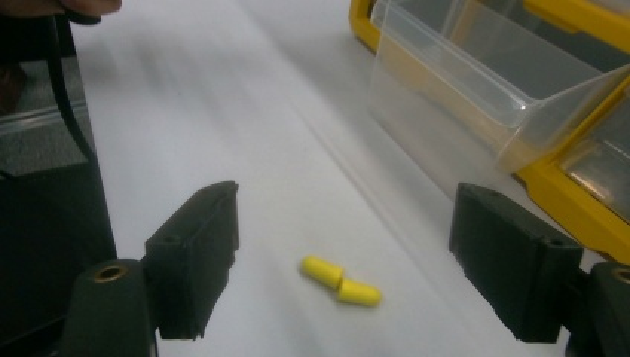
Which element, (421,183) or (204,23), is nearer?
(421,183)

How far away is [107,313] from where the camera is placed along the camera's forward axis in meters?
0.05

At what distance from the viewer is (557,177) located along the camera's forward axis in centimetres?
23.1

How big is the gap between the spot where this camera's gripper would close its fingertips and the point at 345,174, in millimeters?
136

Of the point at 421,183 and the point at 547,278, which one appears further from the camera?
the point at 421,183

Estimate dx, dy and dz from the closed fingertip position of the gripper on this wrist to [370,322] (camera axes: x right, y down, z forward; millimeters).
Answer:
(23, 74, 68)

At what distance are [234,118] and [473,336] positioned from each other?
0.23 metres

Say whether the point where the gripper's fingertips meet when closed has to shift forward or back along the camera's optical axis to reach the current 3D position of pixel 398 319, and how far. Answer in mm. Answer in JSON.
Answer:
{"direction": "forward", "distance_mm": 71}

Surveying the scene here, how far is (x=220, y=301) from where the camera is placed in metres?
0.18

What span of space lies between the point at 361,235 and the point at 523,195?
0.14m

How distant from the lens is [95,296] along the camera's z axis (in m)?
0.06

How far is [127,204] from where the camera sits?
212mm

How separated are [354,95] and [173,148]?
0.17m

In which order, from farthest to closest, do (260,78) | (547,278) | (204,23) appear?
(204,23) > (260,78) > (547,278)

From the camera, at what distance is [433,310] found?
0.19 meters

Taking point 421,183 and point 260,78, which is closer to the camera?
point 421,183

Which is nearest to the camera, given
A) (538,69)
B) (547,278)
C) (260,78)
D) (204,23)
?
(547,278)

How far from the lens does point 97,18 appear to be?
0.829 ft

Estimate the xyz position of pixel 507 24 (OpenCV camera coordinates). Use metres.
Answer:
(0.128, -0.102, 0.212)

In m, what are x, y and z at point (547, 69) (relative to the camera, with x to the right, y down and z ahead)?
(0.146, -0.068, 0.201)

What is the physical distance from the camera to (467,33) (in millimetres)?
238

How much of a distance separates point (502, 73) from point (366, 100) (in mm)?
117

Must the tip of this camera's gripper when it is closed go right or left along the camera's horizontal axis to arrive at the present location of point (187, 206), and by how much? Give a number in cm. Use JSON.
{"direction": "left", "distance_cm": 4.1}

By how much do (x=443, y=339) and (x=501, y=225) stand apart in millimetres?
129

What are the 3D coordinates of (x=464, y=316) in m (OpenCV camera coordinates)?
(0.088, 0.081, 0.188)

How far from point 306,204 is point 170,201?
92 mm

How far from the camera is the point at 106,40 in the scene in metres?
0.33
